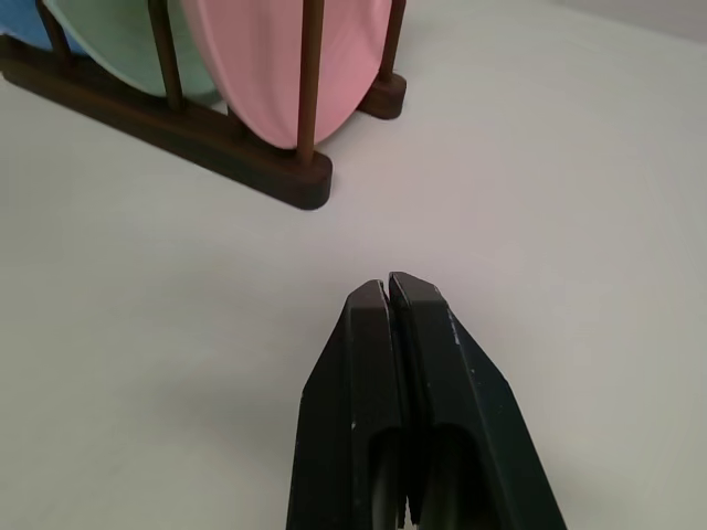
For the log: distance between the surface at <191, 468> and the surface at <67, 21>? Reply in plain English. Around 8.2 inches, point to point.
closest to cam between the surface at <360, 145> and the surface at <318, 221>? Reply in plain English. I'd say the surface at <318, 221>.
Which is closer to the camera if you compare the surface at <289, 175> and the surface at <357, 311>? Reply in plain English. The surface at <357, 311> is closest.
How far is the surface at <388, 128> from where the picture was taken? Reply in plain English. It's roughly 10.7 inches from the lens.
